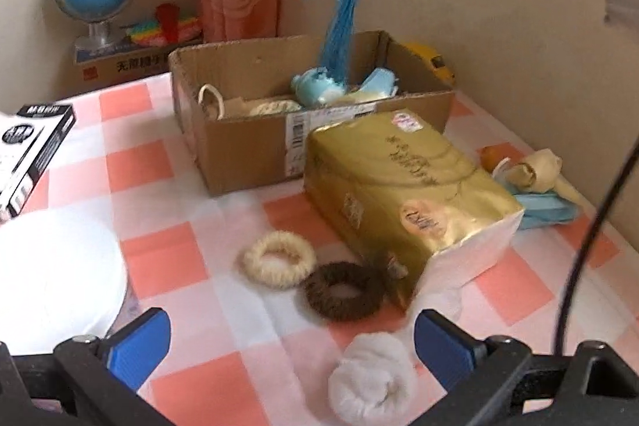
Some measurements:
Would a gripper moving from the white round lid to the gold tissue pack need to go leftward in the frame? no
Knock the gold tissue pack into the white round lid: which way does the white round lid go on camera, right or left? left
